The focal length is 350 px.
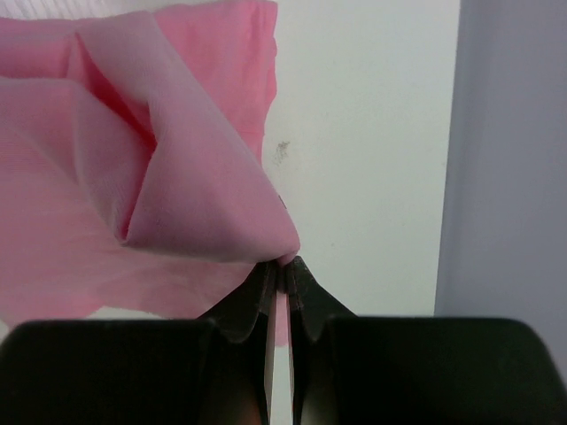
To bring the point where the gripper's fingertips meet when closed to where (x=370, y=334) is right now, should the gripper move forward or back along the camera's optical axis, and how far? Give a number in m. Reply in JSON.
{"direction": "back", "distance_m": 0.117}

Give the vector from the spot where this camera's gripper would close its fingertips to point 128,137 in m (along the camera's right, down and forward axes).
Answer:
(-0.081, -0.060, 0.036)

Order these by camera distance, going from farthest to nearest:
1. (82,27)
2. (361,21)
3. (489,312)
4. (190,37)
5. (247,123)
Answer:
(489,312), (361,21), (247,123), (190,37), (82,27)

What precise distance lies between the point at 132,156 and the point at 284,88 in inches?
5.80

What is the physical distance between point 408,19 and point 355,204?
193 mm

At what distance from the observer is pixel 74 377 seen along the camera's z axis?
0.03 meters

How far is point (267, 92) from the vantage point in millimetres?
273

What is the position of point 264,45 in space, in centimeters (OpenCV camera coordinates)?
(-1.1, -11.8, 24.7)

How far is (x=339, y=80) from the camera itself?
31.3 centimetres

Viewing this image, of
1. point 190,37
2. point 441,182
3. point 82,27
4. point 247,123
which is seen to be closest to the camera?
point 82,27

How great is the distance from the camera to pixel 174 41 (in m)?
0.21

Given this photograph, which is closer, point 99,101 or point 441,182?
point 99,101

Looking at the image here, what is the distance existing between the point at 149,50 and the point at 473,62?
0.40m

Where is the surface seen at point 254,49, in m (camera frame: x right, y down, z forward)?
(-0.018, -0.113, 0.243)

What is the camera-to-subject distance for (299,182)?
1.084ft

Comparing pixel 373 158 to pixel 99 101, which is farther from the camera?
pixel 373 158

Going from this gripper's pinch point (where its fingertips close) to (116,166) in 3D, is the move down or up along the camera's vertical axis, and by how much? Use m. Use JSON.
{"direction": "up", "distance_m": 0.044}

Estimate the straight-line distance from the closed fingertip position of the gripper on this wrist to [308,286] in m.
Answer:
0.05

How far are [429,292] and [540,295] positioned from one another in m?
0.16

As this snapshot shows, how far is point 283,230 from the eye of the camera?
140mm

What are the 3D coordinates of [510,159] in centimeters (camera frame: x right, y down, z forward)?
(29.0, -6.5, 43.6)

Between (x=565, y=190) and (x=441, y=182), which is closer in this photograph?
(x=565, y=190)

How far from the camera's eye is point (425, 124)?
416 millimetres

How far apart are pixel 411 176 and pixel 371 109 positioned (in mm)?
128

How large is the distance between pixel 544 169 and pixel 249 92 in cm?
37.1

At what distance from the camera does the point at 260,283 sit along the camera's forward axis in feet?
0.34

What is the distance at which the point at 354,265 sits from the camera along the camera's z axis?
1.436ft
